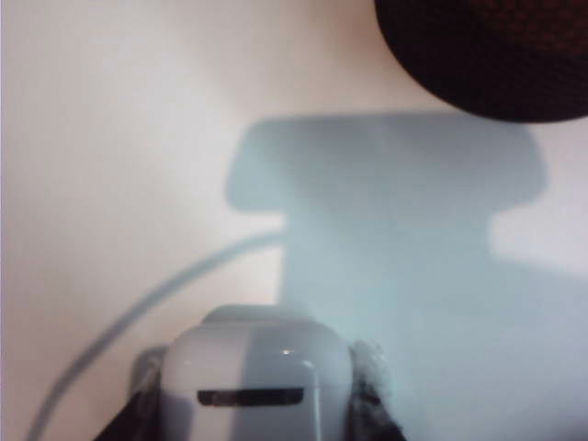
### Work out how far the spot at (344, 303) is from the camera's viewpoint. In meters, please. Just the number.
0.111

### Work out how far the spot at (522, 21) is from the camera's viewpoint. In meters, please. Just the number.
0.083

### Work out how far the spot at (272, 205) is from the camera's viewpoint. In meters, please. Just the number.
0.118

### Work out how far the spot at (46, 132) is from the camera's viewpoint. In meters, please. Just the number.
0.133

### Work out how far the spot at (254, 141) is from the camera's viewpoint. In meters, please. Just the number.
0.121

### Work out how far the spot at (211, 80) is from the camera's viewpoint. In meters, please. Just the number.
0.126

